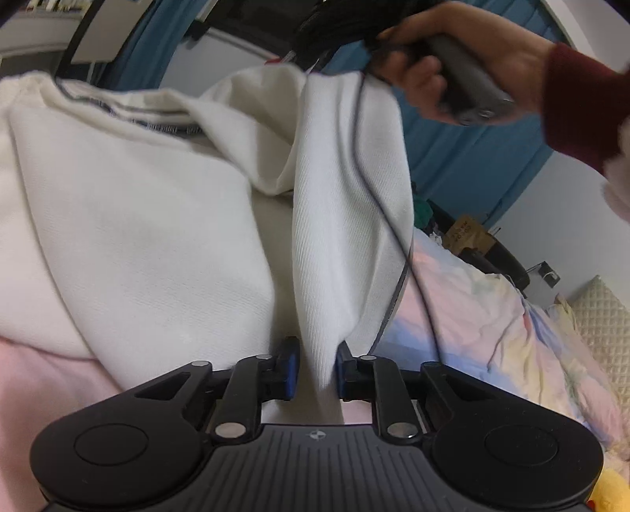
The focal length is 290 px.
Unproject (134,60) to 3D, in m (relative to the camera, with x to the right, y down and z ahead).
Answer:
(-1.059, -1.246, 1.135)

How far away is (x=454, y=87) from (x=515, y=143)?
84.83 inches

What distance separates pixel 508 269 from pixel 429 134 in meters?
1.017

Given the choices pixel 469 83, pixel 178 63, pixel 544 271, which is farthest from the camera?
pixel 544 271

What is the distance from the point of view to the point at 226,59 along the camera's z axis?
1323 millimetres

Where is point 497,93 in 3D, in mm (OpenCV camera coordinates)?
(120, -118, 138)

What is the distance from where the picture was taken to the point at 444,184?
182.7cm

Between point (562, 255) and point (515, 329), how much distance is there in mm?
1505

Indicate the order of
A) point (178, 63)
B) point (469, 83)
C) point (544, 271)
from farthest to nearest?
point (544, 271), point (178, 63), point (469, 83)

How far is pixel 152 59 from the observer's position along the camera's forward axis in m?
1.164

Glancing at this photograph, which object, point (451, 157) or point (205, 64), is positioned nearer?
point (205, 64)

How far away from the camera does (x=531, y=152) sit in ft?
5.462

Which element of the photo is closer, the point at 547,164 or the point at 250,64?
the point at 250,64

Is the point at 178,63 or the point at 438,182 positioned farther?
the point at 438,182

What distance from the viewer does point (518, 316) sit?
628mm

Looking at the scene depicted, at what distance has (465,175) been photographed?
179.0 centimetres

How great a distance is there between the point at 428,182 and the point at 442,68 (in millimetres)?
1846

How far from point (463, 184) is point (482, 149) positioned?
0.300 meters

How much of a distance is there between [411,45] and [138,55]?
182.9 cm

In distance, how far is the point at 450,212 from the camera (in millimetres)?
1966

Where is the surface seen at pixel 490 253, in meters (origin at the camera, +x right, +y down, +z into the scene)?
(1.198, -0.137, 1.766)

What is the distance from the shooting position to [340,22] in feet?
0.555

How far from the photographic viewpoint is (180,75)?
1.333 m
